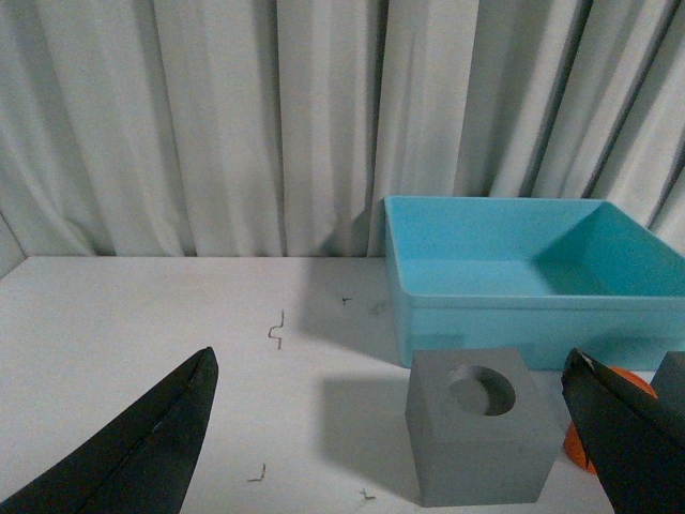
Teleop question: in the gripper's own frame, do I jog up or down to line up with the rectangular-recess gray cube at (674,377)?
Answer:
Down.
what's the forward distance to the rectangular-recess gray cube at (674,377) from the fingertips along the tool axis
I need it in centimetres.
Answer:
18.7 cm.
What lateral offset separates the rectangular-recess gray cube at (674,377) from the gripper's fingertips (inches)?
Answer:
Right: 10.9 in.
